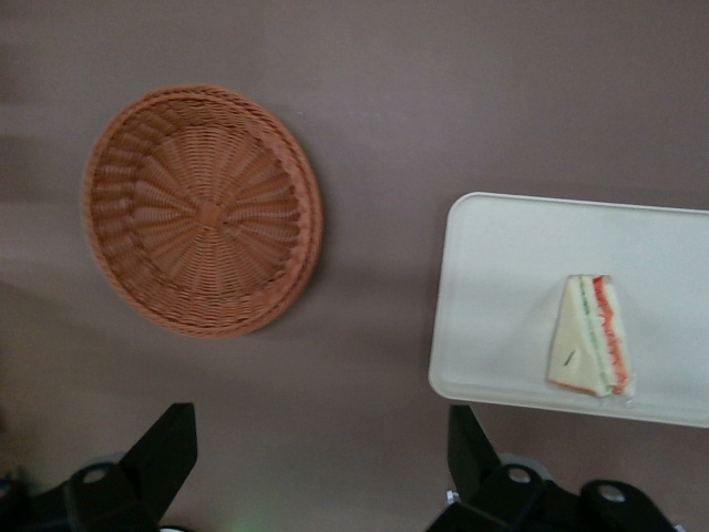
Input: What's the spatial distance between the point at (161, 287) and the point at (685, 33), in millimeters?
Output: 670 mm
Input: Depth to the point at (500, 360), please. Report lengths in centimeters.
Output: 55.2 cm
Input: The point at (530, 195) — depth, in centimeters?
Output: 50.8 cm
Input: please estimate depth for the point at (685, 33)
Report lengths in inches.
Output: 18.1 in
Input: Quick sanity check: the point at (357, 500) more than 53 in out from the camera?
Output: no
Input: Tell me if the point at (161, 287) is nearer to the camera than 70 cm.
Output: yes
